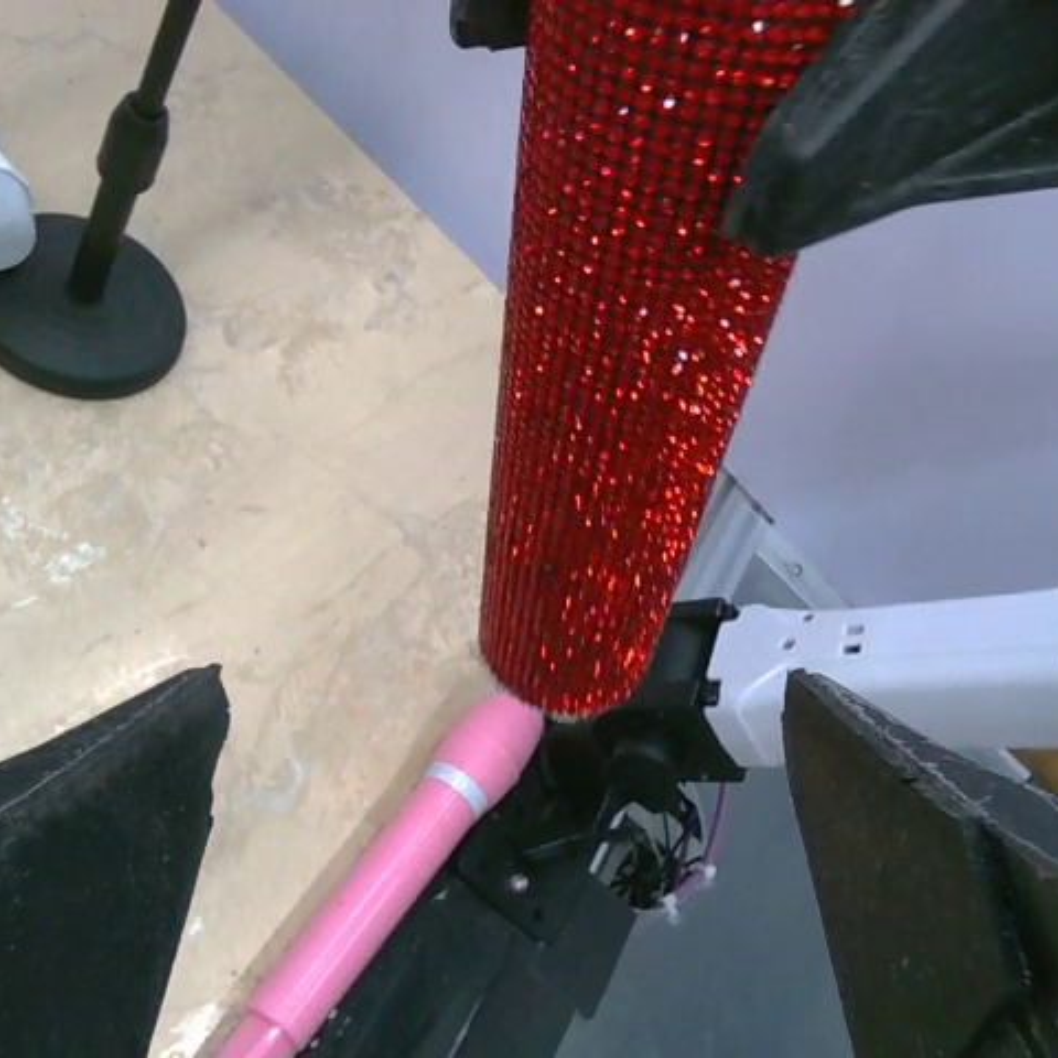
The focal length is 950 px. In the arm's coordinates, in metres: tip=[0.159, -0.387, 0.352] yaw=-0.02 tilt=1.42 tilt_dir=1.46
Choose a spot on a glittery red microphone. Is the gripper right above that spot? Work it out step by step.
Glittery red microphone: at (660, 76)
Going straight down, the gripper lands at: (89, 956)
Error right in the picture ≈ -0.030 m, ignoring height (the point only appears right of the landing spot because of the viewpoint)
Error up in the picture ≈ 0.032 m
Picture right, in the arm's axes = (cos(yaw), sin(yaw)) = (cos(-0.02), sin(-0.02)) = (1.000, -0.020)
Picture up, in the arm's axes = (-sin(yaw), cos(yaw)) = (0.020, 1.000)
Move = error right · picture right + error up · picture up = -0.030 · (1.000, -0.020) + 0.032 · (0.020, 1.000) = (-0.029, 0.033) m
New position = tip + move = (0.159, -0.387) + (-0.029, 0.033) = (0.130, -0.354) m
Distance to move = √((-0.029)² + 0.033²) = 0.044 m
Lined up (within 0.02 m)? 0.044 ≥ 0.02, so no
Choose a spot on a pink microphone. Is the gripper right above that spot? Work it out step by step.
Pink microphone: at (483, 750)
Going straight down, the gripper lands at: (89, 956)
Error right in the picture ≈ 0.161 m
Error up in the picture ≈ 0.108 m
Picture right, in the arm's axes = (cos(yaw), sin(yaw)) = (cos(-0.02), sin(-0.02)) = (1.000, -0.020)
Picture up, in the arm's axes = (-sin(yaw), cos(yaw)) = (0.020, 1.000)
Move = error right · picture right + error up · picture up = 0.161 · (1.000, -0.020) + 0.108 · (0.020, 1.000) = (0.163, 0.105) m
New position = tip + move = (0.159, -0.387) + (0.163, 0.105) = (0.322, -0.282) m
Distance to move = √(0.163² + 0.105²) = 0.194 m
Lined up (within 0.02 m)? 0.194 ≥ 0.02, so no
